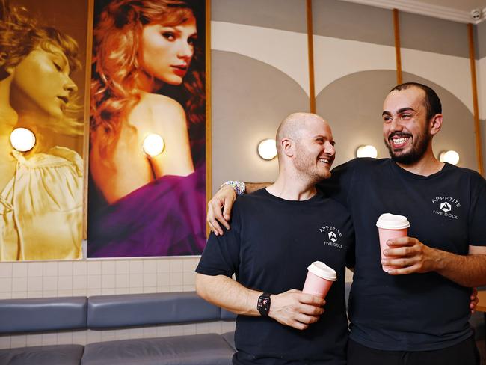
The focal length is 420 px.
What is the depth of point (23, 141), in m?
3.658
